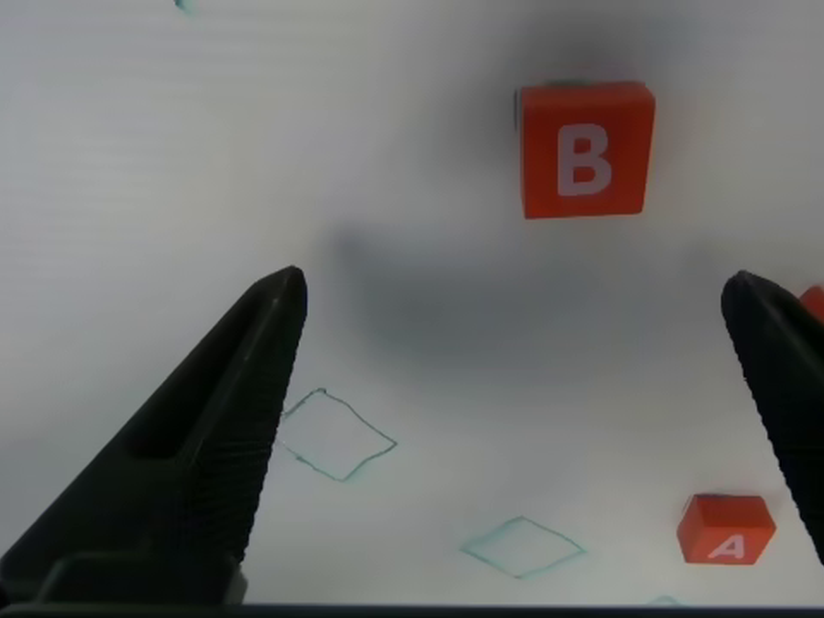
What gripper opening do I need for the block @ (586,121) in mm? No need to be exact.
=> About 29 mm
